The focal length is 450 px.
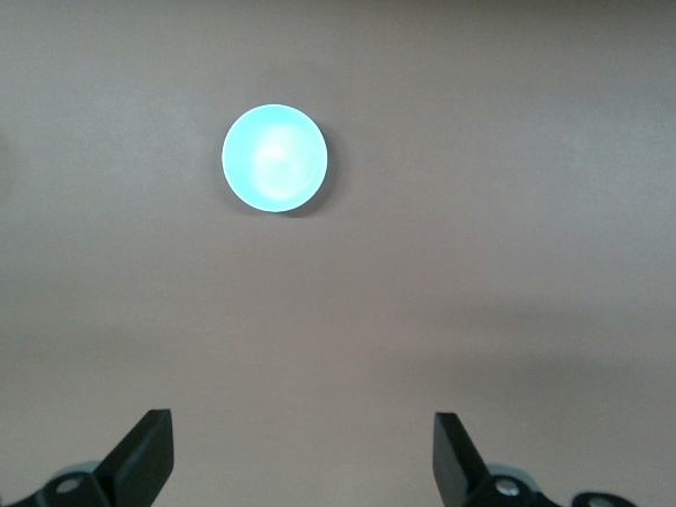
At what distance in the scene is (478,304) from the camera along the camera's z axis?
55.7 centimetres

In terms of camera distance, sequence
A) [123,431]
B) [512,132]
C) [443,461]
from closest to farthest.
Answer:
[443,461] → [512,132] → [123,431]

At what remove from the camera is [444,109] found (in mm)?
539

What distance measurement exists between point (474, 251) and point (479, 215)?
4.6cm

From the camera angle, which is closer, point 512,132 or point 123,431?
point 512,132

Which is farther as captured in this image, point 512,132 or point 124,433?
point 124,433

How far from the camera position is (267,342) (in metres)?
0.571

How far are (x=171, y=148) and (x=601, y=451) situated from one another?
0.673m

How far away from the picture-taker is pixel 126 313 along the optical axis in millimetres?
574

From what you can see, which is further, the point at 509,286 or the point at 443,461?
the point at 509,286

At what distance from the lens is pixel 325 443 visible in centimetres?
58.0

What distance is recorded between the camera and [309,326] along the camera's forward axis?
0.567 m

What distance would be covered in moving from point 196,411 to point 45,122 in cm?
41.7

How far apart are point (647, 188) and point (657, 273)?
106 millimetres

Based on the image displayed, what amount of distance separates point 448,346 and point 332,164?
0.272 meters

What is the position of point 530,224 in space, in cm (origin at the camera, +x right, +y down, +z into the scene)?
(23.8, -3.6, 54.7)

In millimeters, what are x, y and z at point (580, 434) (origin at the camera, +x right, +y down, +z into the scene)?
(313, 234, 566)

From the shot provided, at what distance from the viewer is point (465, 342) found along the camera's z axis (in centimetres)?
56.2

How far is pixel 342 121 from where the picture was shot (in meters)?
0.545

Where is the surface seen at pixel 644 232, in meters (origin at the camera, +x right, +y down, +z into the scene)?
(0.377, -0.026, 0.543)

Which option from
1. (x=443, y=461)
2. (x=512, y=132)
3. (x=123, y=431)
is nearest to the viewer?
(x=443, y=461)

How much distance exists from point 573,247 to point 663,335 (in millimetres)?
163

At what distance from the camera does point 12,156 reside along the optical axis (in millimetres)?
561
